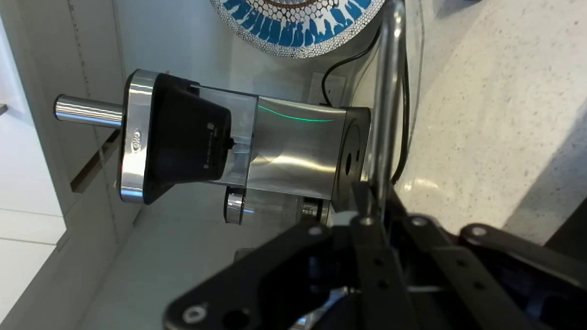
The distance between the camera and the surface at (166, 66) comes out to 886 mm.
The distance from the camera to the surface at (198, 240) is 1025 mm.
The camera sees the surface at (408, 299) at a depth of 81 mm.
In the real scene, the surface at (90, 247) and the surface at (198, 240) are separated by 297 mm, point to point.
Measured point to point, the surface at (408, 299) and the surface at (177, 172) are 452 mm apart.
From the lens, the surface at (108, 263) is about 903 mm away.
